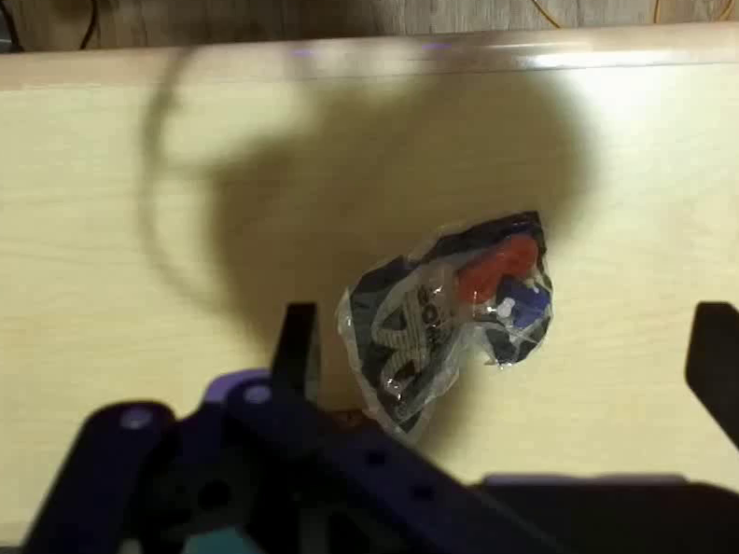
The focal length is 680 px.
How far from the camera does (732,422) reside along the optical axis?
141mm

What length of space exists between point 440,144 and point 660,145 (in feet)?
0.467

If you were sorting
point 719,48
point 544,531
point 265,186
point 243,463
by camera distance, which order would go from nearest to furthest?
point 544,531 → point 243,463 → point 719,48 → point 265,186

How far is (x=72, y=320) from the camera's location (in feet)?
1.815

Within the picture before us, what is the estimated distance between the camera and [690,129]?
1.429ft

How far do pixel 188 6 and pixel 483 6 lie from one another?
528mm

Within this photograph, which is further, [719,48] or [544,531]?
[719,48]

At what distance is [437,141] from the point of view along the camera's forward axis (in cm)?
46.3

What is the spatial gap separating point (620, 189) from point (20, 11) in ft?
4.075

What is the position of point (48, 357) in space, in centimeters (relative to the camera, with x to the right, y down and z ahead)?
(-26.3, 6.6, 56.8)

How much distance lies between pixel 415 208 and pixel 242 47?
0.535 ft

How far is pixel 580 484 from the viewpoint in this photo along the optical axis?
0.318 feet

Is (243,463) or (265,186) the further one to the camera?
(265,186)

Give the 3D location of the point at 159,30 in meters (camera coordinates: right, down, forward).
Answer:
(-0.386, -0.454, 1.256)

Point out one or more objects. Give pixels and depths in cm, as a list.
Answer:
- table (13,206): 53.4 cm

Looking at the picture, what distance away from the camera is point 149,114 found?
49.1cm

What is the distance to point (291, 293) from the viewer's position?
0.513 metres

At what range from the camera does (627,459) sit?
20.10 inches
